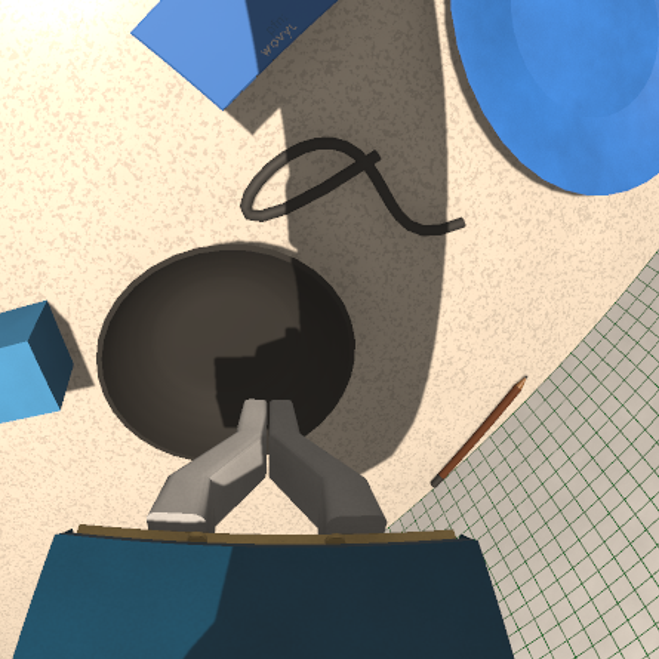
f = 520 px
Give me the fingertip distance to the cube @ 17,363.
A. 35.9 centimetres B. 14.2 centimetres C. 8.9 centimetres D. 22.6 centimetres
B
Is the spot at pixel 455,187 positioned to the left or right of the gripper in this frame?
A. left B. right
B
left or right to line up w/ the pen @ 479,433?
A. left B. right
B
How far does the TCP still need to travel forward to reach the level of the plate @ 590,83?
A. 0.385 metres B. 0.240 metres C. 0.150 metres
C
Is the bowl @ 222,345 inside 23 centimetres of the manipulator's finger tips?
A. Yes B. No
A
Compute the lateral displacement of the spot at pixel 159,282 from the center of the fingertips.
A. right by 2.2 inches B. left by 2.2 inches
B
